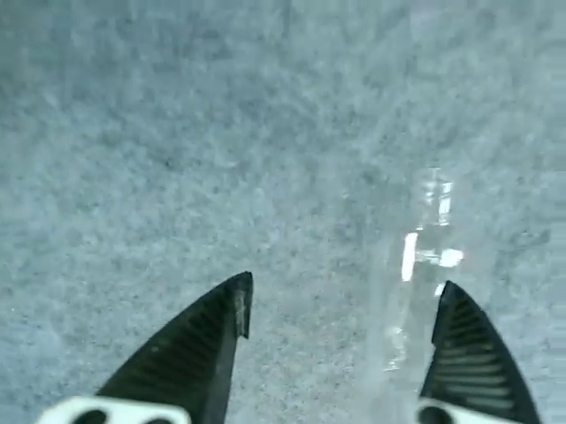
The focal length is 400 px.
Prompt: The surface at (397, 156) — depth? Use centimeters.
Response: 15.7

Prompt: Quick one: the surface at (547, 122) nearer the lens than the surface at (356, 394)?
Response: Yes

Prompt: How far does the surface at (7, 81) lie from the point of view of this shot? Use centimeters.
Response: 15.0

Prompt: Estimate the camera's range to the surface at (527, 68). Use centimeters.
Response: 14.3

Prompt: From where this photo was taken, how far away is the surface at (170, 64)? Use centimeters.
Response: 14.6

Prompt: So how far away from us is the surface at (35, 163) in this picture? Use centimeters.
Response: 16.2

